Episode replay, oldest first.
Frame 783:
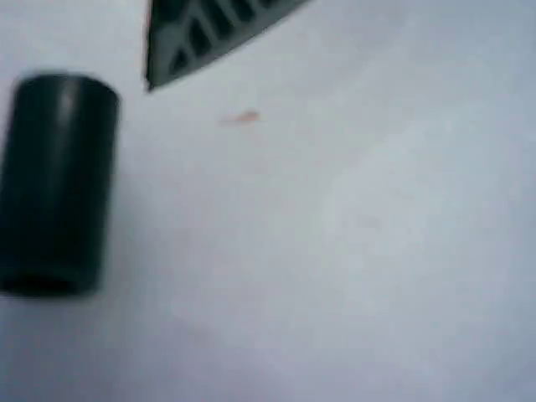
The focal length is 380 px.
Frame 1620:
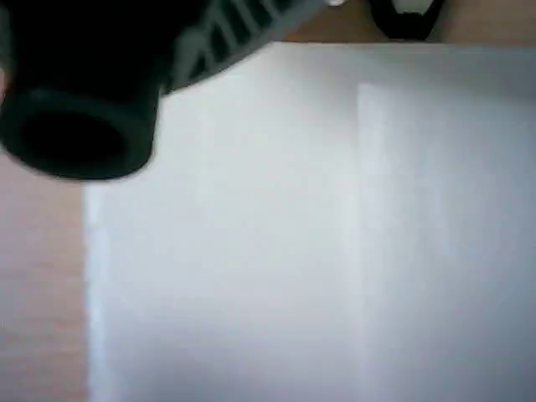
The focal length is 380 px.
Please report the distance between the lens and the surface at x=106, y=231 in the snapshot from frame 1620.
21.2 centimetres
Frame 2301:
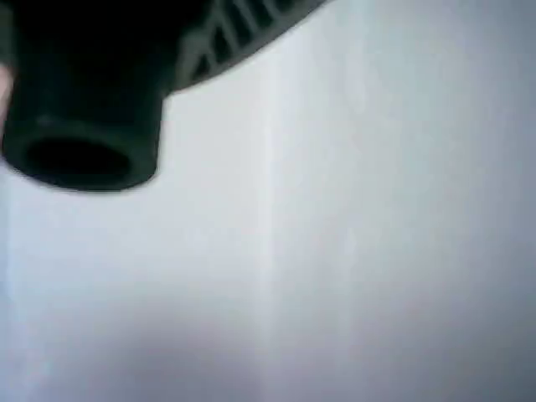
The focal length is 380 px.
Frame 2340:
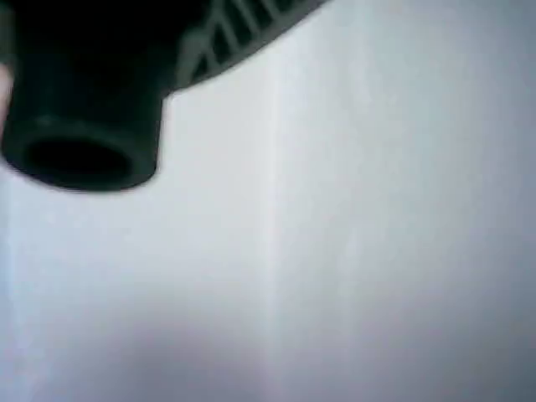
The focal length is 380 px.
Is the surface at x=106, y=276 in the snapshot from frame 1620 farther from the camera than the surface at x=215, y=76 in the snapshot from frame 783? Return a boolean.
true
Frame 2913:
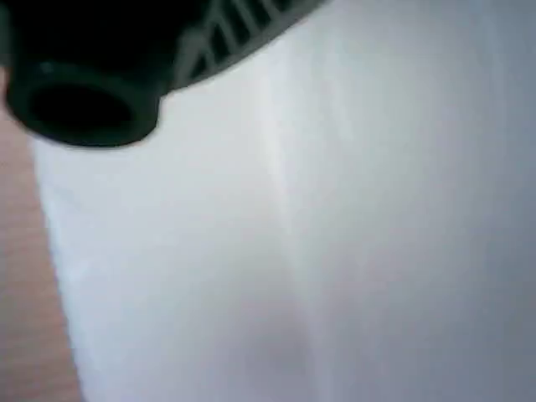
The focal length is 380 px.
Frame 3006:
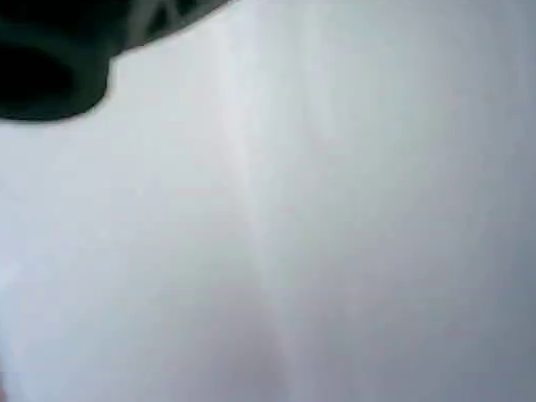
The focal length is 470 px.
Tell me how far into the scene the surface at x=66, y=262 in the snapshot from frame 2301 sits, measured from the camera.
20.8 centimetres
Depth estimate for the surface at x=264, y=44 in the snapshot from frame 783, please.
15.3 centimetres
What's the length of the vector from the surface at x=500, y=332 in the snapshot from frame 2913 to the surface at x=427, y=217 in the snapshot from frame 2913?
9.2 centimetres
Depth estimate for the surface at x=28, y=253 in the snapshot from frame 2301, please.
20.6 centimetres
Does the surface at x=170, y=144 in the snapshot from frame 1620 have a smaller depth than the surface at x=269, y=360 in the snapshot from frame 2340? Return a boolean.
true
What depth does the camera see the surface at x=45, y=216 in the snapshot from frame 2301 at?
20.0 centimetres
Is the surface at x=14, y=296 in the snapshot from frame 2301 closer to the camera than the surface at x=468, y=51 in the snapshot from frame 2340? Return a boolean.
false
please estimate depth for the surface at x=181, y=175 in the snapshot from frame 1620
20.0 centimetres
